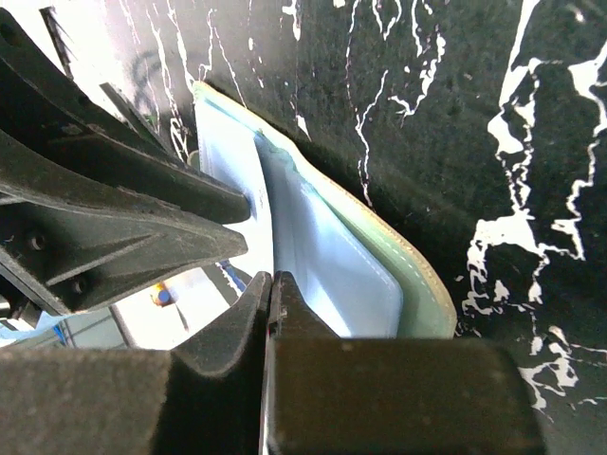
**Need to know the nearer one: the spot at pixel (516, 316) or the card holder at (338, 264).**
The spot at pixel (516, 316).

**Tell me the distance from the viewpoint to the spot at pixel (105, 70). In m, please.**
About 0.373 metres.

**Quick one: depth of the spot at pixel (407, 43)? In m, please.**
About 0.088 metres.

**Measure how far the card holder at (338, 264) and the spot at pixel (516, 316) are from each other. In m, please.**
About 0.057 metres.

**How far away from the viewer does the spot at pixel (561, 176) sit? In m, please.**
About 0.073 metres.

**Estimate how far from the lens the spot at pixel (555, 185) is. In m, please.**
About 0.075 metres.

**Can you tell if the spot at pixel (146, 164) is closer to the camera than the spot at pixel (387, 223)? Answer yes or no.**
No.

